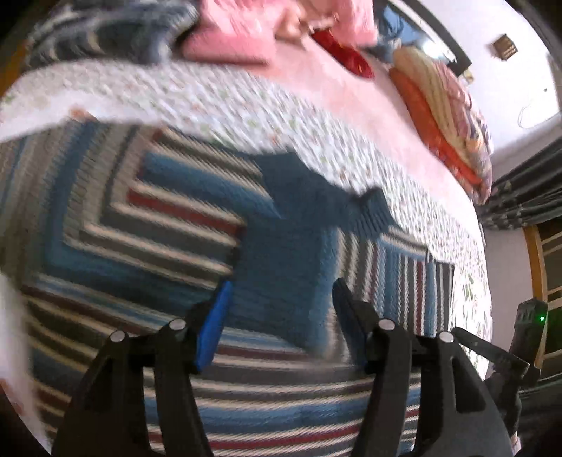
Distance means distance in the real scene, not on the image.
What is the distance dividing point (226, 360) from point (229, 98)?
294 millimetres

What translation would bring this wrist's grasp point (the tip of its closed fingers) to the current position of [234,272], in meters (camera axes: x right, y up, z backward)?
(-0.040, 0.000, -0.045)

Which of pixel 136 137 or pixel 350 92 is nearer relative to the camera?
pixel 136 137

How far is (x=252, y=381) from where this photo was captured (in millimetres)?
149

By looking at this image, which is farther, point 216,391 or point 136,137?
point 136,137

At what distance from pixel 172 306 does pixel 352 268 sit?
0.18 metres

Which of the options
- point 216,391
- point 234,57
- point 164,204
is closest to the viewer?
point 216,391

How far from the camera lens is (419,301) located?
0.890 feet

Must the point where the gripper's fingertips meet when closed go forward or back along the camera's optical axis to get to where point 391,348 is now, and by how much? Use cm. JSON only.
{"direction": "back", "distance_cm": 6.9}

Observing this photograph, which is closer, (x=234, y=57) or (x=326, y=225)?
(x=326, y=225)

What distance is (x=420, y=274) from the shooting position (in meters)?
0.29

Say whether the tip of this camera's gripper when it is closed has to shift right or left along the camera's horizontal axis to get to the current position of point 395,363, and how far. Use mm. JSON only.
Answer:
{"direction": "right", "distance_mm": 38}

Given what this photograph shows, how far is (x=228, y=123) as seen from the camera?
8.92 inches

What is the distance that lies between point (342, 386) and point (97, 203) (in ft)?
0.96

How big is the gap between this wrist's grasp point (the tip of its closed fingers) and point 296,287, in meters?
0.07

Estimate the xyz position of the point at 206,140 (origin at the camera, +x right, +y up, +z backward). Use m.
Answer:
(-0.081, 0.098, -0.208)

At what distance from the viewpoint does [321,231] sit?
0.738ft

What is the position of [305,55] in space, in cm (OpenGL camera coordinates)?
(5.8, 44.1, -40.8)

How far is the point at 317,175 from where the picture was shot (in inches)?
9.93

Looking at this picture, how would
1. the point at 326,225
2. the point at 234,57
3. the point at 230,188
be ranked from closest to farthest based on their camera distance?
the point at 230,188
the point at 326,225
the point at 234,57

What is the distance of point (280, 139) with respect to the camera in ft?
0.83

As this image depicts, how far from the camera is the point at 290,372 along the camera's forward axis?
0.16 m

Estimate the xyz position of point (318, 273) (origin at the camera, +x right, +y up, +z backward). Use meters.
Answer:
(0.036, -0.042, -0.209)

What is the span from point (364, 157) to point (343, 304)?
297mm

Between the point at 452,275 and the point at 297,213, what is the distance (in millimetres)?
401

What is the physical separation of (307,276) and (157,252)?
13.7cm

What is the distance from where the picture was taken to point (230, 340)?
156mm
